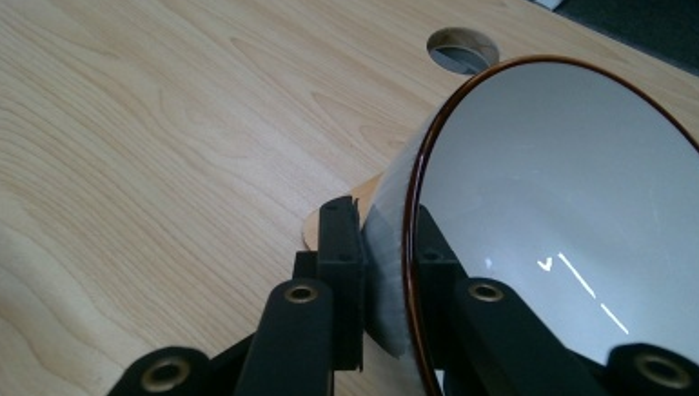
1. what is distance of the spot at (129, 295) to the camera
0.172 m from the camera.
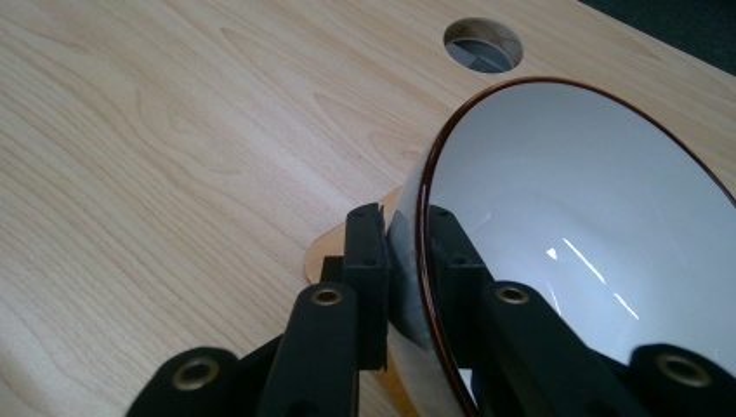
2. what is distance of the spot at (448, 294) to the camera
0.074 m from the camera.
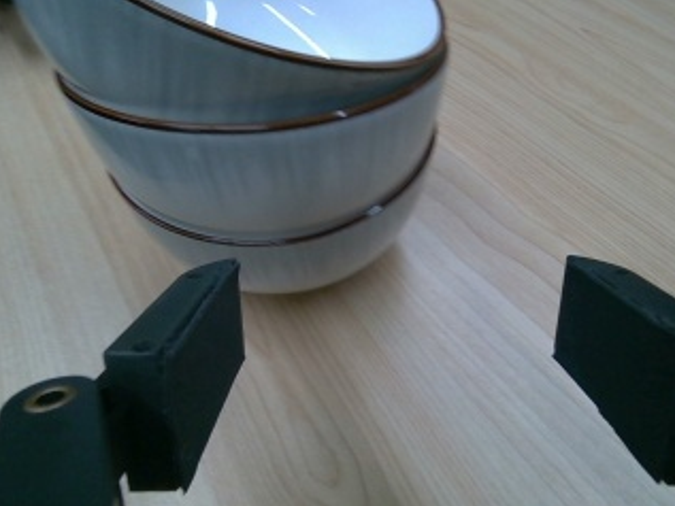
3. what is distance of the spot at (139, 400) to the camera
0.066 m from the camera.
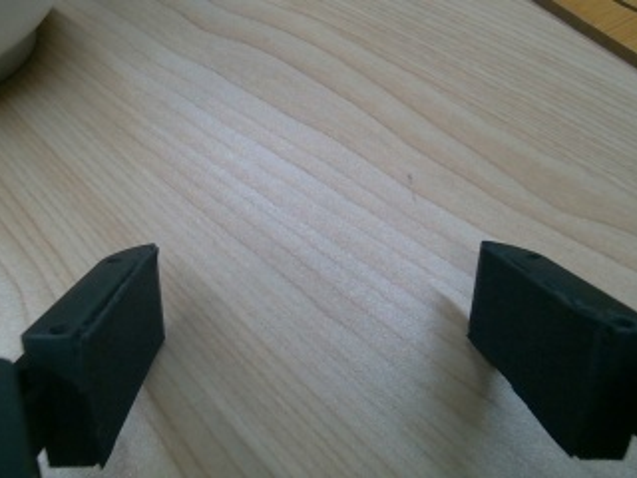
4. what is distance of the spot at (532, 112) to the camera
0.147 m from the camera.
